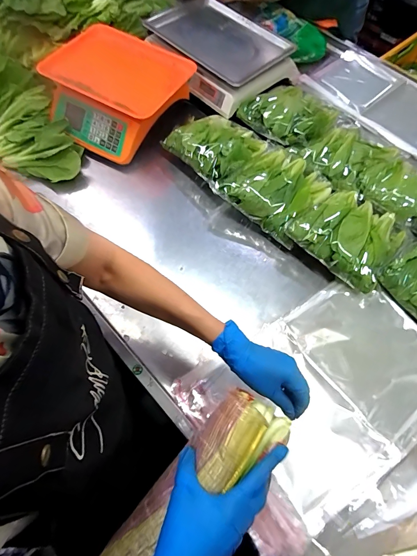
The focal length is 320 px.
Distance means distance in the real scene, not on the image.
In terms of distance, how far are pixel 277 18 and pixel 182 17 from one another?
39.7 centimetres

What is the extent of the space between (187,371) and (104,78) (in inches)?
26.86

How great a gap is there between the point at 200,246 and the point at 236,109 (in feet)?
1.29

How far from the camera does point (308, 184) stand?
2.287 feet

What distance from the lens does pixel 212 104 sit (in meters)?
0.84

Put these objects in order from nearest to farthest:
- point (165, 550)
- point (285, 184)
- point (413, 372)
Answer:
point (165, 550), point (413, 372), point (285, 184)

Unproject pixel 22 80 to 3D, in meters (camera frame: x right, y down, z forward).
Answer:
(-0.432, -0.459, 0.755)

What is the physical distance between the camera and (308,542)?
1.445 ft

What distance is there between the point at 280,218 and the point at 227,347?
34.2 cm

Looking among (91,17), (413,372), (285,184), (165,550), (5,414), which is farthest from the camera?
(91,17)

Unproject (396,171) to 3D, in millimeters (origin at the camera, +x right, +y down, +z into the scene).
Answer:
(413, -233, 712)

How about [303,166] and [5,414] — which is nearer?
[5,414]

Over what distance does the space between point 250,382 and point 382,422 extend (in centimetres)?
25.1

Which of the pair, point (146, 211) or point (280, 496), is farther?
point (146, 211)

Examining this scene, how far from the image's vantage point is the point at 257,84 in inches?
32.08

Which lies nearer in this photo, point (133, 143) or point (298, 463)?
point (298, 463)

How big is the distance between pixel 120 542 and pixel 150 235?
52.2cm

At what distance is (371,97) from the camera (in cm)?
93.2

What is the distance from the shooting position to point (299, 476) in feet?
1.58

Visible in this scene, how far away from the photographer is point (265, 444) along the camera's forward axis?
14.66 inches

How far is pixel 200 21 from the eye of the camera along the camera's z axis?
0.92 metres

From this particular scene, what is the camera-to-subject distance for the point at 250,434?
13.88 inches

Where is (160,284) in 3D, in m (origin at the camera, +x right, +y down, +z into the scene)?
(-0.065, 0.009, 0.440)
